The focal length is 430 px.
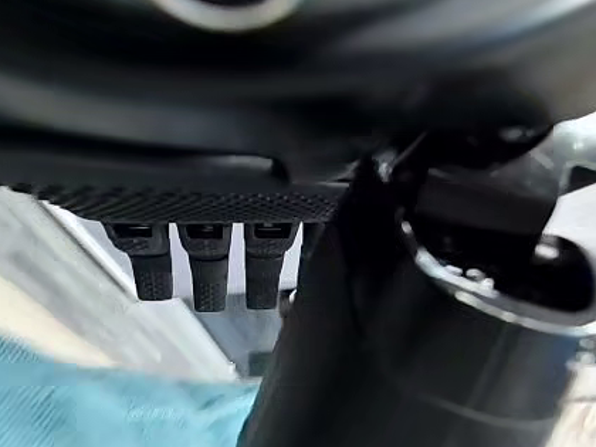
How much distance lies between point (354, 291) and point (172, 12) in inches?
1.71

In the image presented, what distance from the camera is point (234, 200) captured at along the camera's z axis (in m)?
0.080

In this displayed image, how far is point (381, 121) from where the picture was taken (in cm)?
6.1

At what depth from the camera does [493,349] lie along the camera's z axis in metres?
0.058

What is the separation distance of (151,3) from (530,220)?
0.194 ft

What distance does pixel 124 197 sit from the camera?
0.257 feet

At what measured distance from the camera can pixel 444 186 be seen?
0.065 meters

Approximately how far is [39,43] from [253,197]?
0.040 meters

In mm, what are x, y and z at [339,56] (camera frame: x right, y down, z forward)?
(5, -19, 52)

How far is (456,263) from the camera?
2.82 inches

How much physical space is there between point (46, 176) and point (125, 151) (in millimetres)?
14

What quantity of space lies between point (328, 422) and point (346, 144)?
0.044 metres

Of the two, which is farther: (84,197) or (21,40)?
(84,197)

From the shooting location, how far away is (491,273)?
72mm

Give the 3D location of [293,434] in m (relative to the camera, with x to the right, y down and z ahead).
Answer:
(-0.001, 0.037, 0.073)

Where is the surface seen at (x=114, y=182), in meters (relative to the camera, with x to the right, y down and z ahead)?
(-0.030, -0.007, 0.069)

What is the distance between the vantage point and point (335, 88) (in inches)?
2.17

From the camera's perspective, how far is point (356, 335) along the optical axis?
2.54 inches

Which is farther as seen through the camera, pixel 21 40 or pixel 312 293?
pixel 312 293

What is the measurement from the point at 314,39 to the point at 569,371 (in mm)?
54
